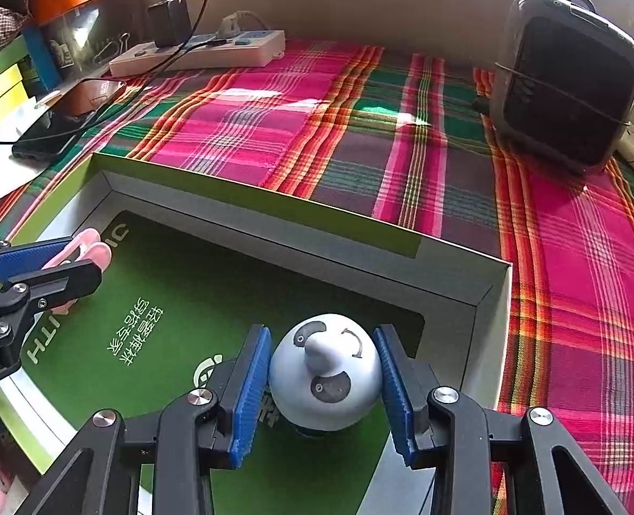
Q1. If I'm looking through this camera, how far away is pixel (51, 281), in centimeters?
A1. 11.4 cm

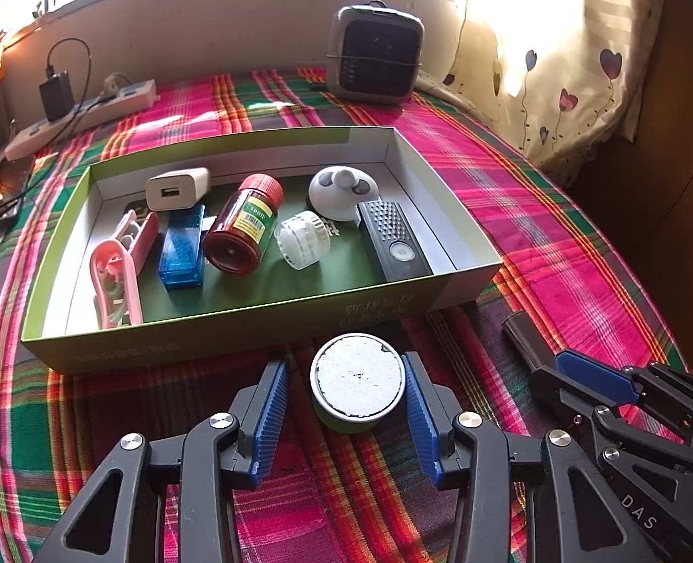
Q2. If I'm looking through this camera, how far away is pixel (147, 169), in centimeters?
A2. 18.2 cm

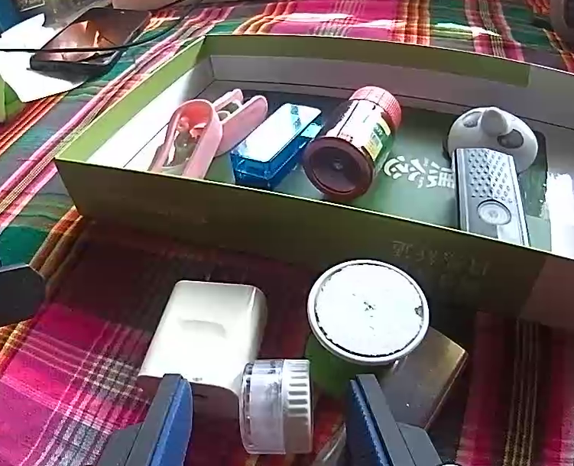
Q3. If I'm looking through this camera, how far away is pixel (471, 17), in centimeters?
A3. 39.0 cm

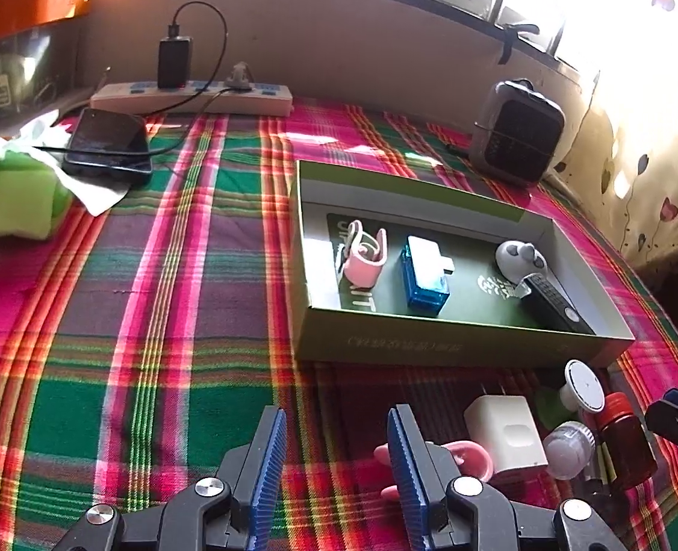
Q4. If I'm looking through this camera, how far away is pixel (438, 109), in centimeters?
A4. 59.2 cm

